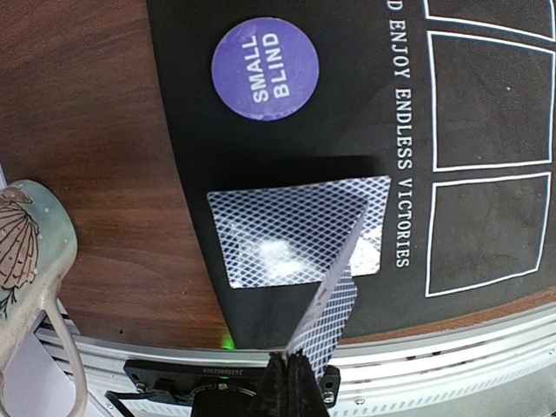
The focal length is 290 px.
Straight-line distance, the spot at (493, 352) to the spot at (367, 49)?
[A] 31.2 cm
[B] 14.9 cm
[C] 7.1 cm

[A]

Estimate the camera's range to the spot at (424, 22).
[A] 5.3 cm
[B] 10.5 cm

[B]

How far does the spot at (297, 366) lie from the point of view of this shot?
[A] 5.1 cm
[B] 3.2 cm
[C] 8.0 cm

[C]

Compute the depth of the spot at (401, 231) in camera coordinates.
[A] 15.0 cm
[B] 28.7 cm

[A]

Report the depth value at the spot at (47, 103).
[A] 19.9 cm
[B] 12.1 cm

[B]

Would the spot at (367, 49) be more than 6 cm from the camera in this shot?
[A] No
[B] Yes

[B]

